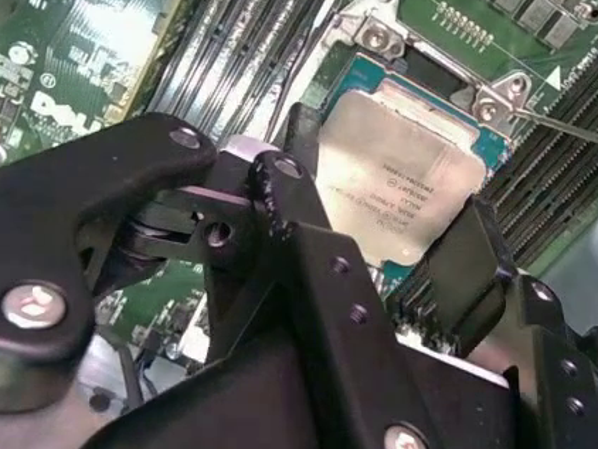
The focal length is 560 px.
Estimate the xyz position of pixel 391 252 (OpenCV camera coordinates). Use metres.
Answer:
(0.026, 0.008, 0.155)

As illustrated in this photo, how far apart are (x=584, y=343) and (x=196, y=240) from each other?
8.1cm

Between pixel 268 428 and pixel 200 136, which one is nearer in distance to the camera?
pixel 268 428

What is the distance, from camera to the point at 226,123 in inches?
8.02

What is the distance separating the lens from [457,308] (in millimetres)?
134

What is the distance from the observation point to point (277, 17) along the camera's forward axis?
0.183 metres

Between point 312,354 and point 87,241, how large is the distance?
37 millimetres

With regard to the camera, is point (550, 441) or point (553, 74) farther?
point (553, 74)

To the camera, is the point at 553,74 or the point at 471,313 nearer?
the point at 471,313

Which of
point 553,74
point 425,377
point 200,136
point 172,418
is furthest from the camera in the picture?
point 553,74

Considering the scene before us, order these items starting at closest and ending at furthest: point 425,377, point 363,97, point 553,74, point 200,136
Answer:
point 425,377
point 200,136
point 363,97
point 553,74

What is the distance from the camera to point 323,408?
0.225 feet

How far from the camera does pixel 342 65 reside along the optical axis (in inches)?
7.47

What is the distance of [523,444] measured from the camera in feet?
0.259

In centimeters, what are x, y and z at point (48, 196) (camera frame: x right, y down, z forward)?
(-3.4, -0.4, 8.0)

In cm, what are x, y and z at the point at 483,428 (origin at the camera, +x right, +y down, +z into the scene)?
(2.7, 3.0, 8.1)

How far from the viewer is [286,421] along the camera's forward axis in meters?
0.069

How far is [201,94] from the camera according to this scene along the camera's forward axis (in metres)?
0.198

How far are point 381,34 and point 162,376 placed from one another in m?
0.207

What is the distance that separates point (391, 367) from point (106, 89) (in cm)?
16.7

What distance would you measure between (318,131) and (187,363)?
0.169 m

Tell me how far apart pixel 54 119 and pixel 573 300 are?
206 mm

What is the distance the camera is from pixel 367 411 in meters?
0.065
